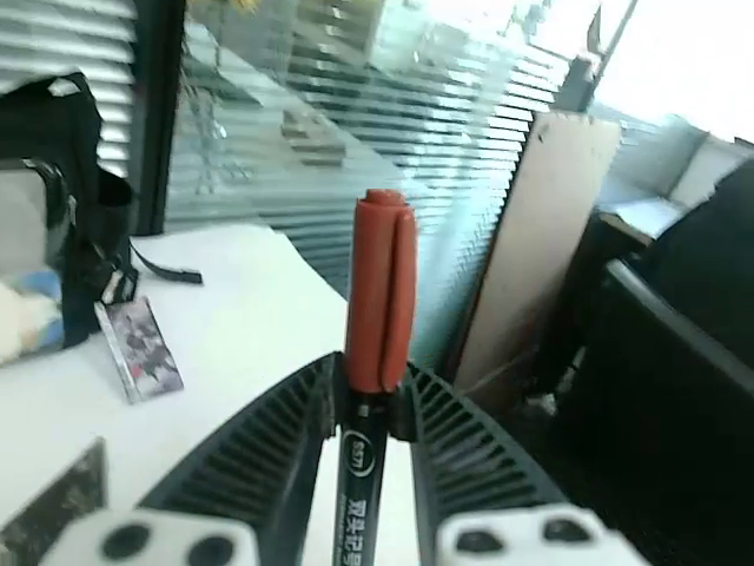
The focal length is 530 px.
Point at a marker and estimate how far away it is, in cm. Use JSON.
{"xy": [379, 283], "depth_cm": 12.0}
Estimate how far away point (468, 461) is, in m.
0.10
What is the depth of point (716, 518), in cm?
62.1
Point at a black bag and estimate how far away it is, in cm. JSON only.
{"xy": [59, 165], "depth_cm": 37.4}
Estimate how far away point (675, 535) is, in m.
0.66
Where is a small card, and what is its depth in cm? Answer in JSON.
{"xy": [139, 348], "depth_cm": 43.9}
